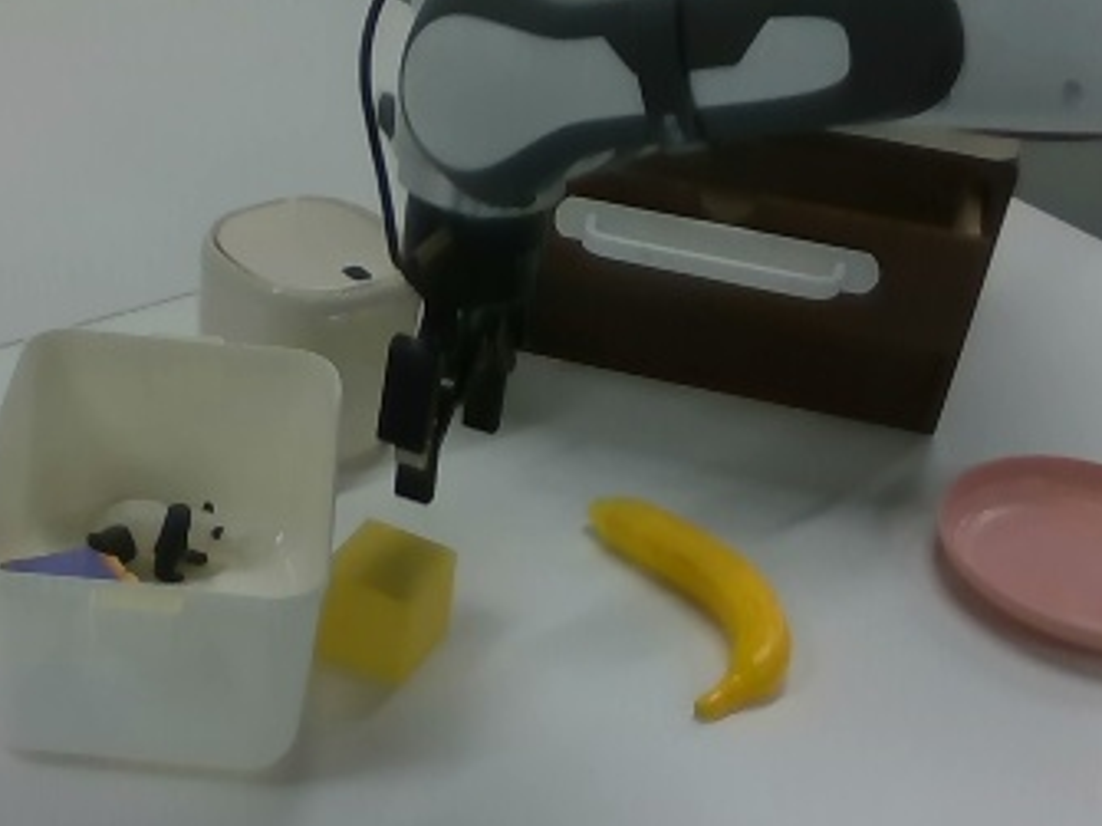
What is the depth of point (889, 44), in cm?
72.6
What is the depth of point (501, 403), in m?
1.136
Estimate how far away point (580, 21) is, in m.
0.804
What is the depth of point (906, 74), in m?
0.728
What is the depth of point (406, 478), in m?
1.064
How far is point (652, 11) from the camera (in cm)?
78.1
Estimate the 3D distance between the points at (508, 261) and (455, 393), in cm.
7.7
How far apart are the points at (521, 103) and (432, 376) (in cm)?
21.7
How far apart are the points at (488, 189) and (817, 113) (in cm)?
16.4
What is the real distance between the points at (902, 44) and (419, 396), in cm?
35.7
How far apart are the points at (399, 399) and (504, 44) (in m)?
0.249
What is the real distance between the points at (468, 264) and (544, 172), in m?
0.172
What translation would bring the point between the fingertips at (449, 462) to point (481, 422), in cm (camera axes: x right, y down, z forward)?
2.1, -2.2, 3.2
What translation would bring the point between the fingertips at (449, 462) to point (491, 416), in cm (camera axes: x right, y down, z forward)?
2.6, -2.6, 2.7
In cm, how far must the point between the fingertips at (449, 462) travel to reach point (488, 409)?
4.6
